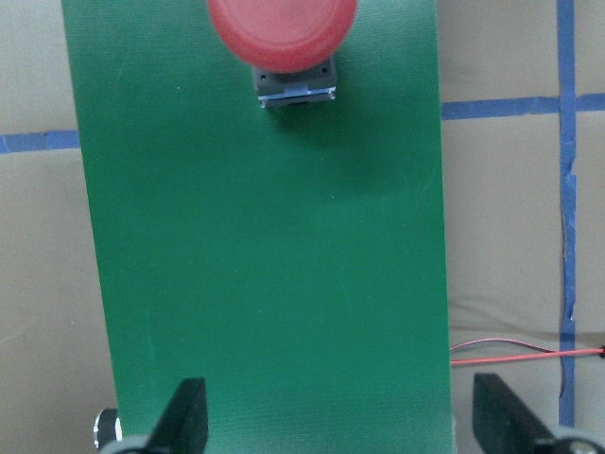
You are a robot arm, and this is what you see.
The z-distance from the camera to the surface at (527, 227) is 26 centimeters.
In camera coordinates, the surface at (188, 190) has a depth of 18 centimeters.
Depth-wise, of the surface at (527, 385) and the surface at (175, 250), the nearer is the surface at (175, 250).
The estimated depth of the surface at (113, 176) from the camera is 18 centimeters.
Along the camera's viewing axis, the surface at (184, 100) is 18 centimeters out.
